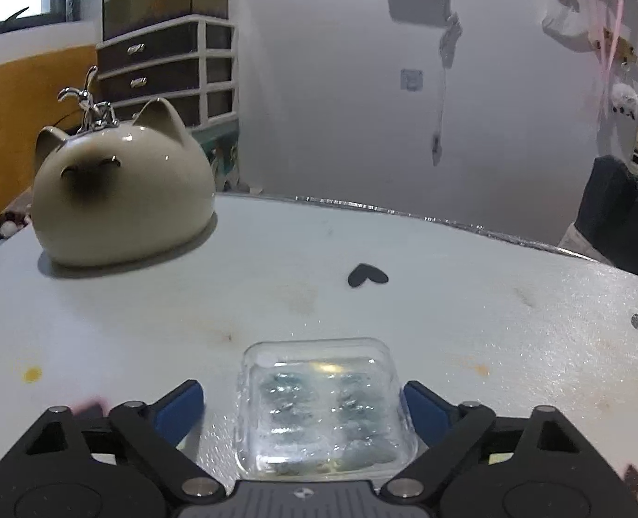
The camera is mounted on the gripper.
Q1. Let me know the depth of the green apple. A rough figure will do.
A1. Green apple not found.

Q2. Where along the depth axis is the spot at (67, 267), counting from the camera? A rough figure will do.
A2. 243 millimetres.

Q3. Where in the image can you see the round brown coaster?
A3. No round brown coaster in view.

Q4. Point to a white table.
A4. (490, 328)

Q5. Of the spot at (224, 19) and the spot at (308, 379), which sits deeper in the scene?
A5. The spot at (224, 19).

